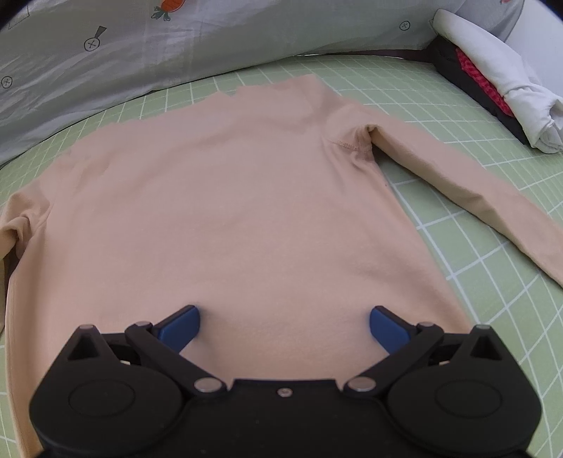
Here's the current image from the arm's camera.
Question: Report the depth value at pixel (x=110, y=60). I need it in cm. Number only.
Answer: 25.6

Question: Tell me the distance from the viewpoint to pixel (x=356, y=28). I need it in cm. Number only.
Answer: 33.2

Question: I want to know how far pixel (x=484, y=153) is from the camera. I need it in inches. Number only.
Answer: 10.1

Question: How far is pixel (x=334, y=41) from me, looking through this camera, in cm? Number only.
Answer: 35.1

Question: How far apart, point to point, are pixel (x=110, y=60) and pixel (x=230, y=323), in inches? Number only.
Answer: 16.4

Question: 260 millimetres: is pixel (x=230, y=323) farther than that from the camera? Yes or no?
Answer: No

